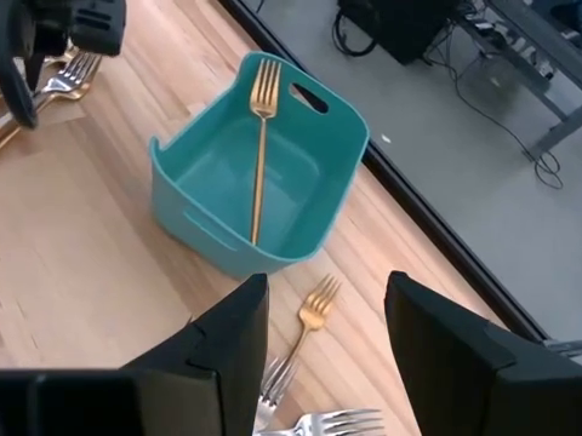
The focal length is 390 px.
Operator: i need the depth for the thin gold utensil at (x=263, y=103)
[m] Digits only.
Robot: 0.393
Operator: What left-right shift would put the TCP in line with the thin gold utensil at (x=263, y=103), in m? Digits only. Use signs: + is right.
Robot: -0.042
